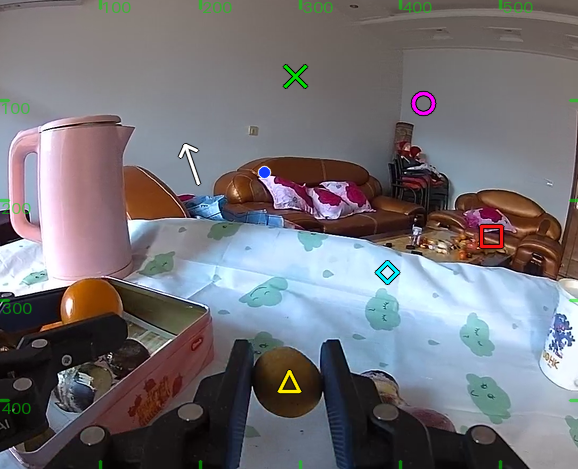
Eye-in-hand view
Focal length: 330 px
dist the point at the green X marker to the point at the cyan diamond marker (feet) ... 11
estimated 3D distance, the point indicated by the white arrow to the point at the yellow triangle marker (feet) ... 9
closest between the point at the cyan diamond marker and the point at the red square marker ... point at the cyan diamond marker
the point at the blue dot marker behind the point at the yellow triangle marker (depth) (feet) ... 9
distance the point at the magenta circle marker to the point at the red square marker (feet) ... 8
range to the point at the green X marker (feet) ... 10
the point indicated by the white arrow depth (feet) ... 8
